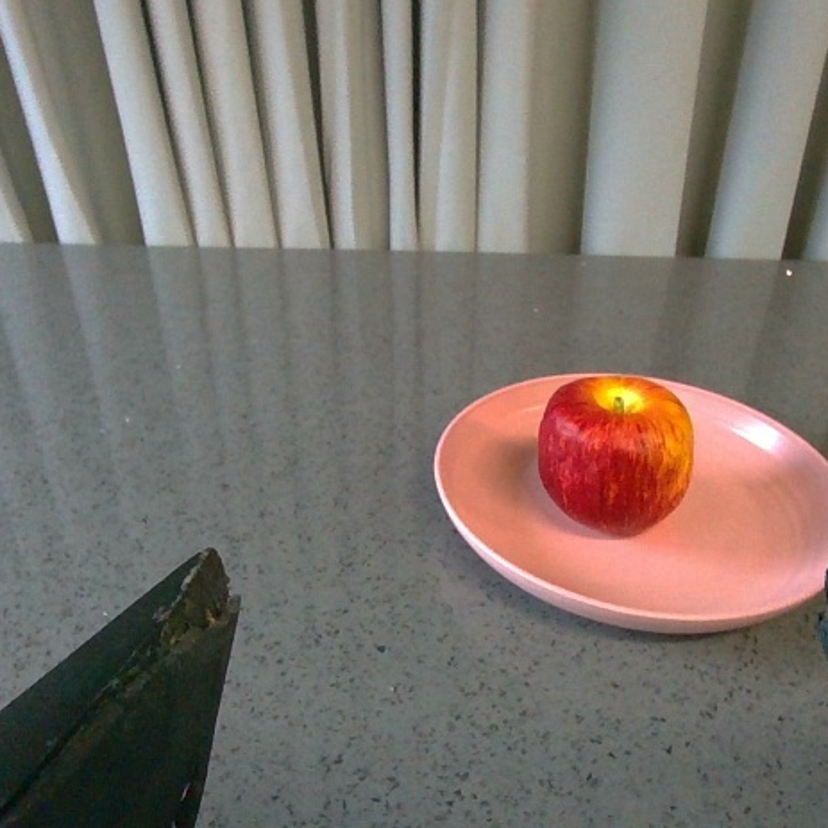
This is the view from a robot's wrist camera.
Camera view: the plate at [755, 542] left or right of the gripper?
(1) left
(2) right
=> (2) right
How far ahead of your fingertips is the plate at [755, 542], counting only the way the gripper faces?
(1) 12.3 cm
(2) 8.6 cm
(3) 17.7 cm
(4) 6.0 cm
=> (3) 17.7 cm
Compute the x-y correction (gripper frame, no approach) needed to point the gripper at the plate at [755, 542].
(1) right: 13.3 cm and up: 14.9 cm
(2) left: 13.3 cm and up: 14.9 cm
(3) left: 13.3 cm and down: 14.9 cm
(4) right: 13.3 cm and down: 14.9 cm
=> (4) right: 13.3 cm and down: 14.9 cm
